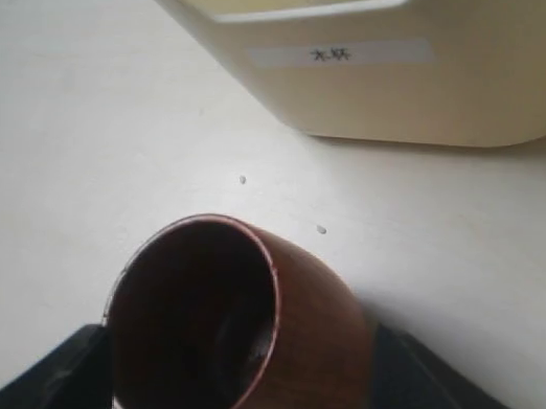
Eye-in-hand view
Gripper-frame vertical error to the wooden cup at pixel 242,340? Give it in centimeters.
down by 4.6 centimeters
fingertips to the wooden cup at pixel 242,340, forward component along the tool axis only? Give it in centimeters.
7.8 centimeters
